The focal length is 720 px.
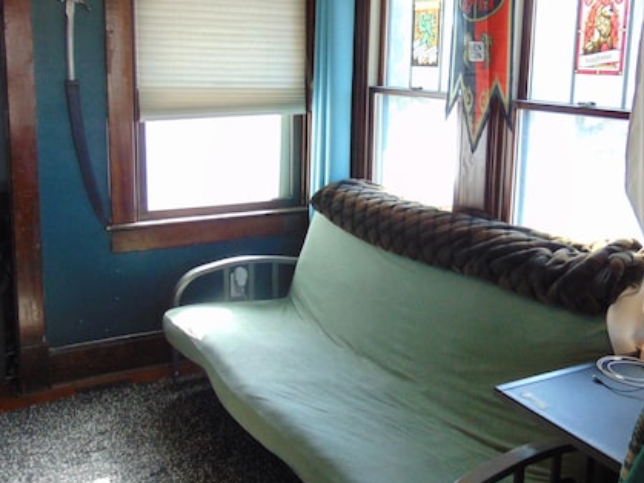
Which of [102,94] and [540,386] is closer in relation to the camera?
[540,386]

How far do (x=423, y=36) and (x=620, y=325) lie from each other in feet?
5.57

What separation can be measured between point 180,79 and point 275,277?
1.06 m

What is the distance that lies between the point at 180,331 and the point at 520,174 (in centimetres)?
153

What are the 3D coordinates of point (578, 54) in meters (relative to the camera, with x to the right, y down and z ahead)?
(0.91, -0.66, 2.49)

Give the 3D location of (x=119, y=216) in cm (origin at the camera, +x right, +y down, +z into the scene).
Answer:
(-95, -12, 346)

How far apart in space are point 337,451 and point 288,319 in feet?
3.74

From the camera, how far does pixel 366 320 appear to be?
9.53 feet

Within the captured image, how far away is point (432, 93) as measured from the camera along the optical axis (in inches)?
125

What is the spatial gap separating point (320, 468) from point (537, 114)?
5.01 feet

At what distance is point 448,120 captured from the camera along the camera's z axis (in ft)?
10.1

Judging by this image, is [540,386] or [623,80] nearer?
[540,386]

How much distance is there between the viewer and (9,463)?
2806 mm

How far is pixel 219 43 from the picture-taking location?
3.49 meters

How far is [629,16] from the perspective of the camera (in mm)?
2288

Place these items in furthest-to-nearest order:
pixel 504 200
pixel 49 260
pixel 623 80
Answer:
pixel 49 260, pixel 504 200, pixel 623 80

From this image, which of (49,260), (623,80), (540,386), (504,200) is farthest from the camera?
(49,260)

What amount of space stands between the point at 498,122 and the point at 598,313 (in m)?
0.95

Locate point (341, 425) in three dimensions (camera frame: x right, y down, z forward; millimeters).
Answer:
(64, 568, 2290)

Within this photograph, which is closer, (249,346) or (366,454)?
(366,454)

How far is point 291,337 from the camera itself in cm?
300

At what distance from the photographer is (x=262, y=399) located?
8.13 ft

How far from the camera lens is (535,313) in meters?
2.28
